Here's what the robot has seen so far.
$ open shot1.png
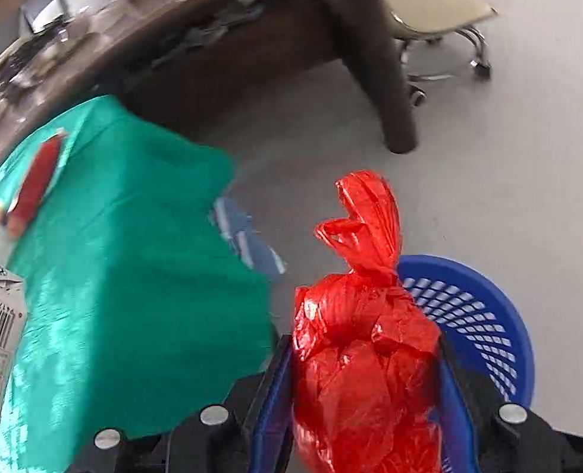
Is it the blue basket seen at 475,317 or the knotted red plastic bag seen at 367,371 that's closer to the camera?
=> knotted red plastic bag
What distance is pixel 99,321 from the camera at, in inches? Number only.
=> 8.1
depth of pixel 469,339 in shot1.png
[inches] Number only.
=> 17.3
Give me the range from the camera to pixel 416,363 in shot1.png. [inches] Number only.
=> 3.6
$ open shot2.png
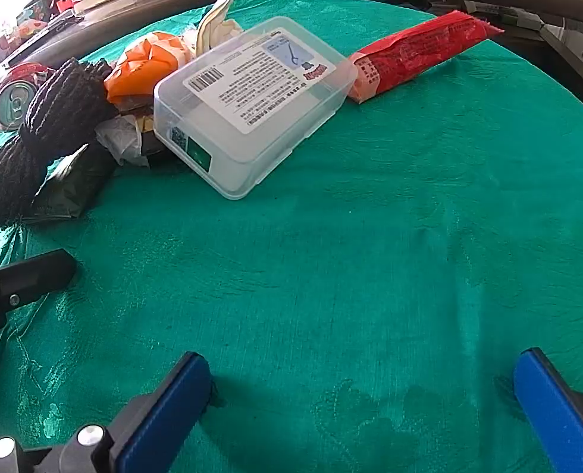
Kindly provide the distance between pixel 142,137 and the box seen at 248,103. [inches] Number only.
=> 2.3
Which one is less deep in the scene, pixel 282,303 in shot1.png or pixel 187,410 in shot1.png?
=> pixel 187,410 in shot1.png
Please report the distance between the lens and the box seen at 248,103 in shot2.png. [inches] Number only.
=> 5.9
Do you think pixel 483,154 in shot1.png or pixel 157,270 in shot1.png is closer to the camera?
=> pixel 157,270 in shot1.png
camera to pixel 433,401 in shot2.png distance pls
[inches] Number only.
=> 3.8
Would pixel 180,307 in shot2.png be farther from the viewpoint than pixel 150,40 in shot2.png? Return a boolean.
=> False
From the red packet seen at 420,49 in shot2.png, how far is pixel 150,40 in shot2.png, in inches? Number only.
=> 6.2
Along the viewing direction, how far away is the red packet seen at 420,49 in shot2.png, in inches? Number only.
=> 7.6
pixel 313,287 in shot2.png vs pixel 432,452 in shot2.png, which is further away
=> pixel 313,287 in shot2.png
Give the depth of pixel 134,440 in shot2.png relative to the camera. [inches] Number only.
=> 2.7
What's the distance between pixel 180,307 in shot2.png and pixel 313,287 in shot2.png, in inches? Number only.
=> 2.0
